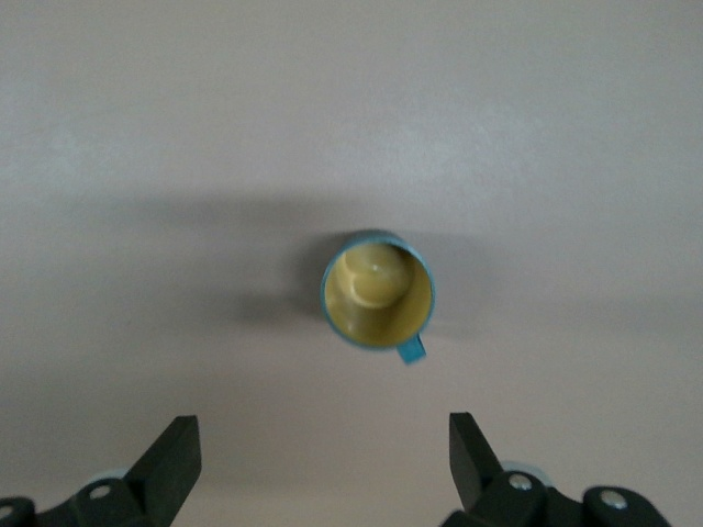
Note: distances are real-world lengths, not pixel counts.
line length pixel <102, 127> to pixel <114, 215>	7.8 centimetres.
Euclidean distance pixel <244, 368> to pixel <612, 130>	40.0 centimetres.
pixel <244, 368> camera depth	41.8 centimetres.
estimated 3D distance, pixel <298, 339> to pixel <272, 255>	8.5 centimetres.
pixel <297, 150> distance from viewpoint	37.6 centimetres.
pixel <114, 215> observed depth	39.2 centimetres.
